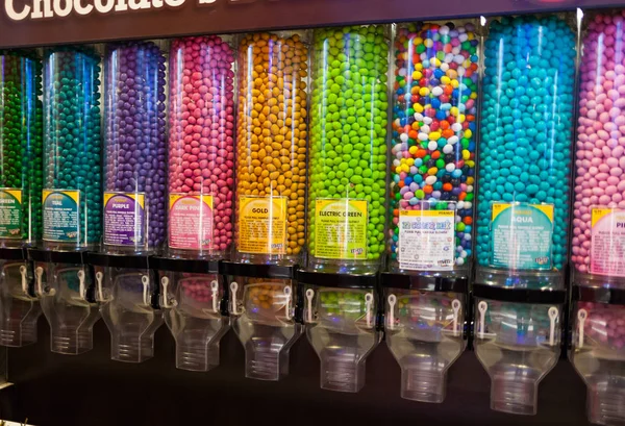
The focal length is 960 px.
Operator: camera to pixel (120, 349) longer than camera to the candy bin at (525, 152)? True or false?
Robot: true
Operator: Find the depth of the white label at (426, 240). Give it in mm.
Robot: 1435mm
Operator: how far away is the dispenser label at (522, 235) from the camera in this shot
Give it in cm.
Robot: 140cm
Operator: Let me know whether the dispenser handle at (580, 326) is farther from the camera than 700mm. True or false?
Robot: true
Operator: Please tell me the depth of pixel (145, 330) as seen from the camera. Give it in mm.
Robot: 1690mm
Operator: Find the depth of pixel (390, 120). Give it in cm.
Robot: 153cm
